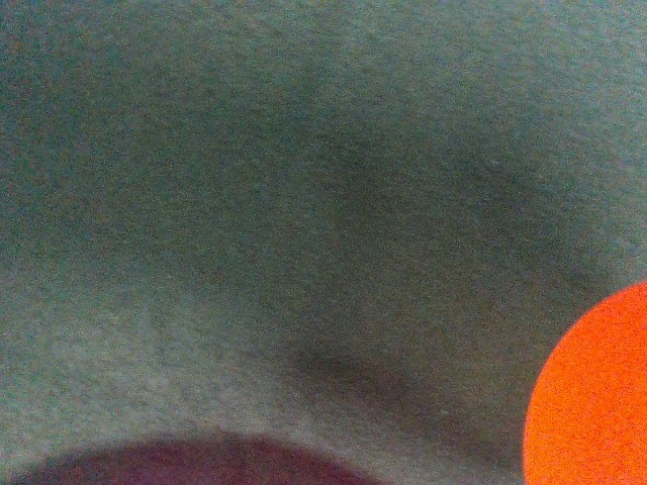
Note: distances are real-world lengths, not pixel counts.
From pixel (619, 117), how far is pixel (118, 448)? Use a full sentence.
A string stretched from pixel (619, 117) to pixel (118, 448) would measure 5.5 in.
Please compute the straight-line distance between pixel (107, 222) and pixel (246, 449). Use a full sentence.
The direct distance between pixel (107, 222) and pixel (246, 449) works out to 2.5 in.
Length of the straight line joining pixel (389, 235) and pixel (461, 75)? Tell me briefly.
Pixel (389, 235) and pixel (461, 75) are 1.6 in apart.
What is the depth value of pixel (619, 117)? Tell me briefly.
The image puts pixel (619, 117) at a depth of 5.7 in.
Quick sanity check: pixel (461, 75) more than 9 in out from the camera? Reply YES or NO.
NO
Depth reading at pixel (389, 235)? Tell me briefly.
The z-distance from the camera to pixel (389, 235) is 5.7 in.
